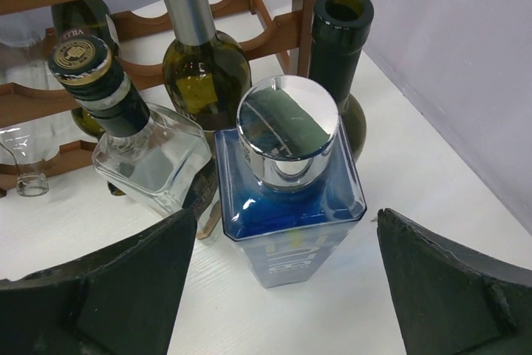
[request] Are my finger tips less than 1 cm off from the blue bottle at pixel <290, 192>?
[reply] no
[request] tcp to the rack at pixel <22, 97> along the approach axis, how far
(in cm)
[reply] 16.6 cm
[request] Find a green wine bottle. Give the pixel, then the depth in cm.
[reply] <202, 70>, 24.3 cm
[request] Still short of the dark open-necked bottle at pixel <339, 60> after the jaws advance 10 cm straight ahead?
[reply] no
